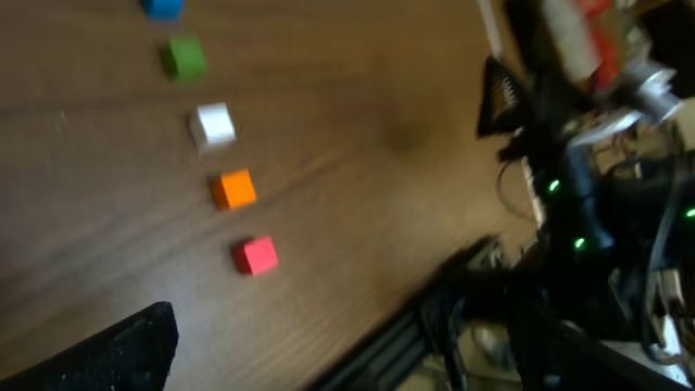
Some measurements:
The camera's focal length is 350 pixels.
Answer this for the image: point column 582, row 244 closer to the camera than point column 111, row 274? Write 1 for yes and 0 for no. 0
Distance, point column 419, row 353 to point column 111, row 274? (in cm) 34.2 cm
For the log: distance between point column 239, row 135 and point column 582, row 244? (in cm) 33.8 cm
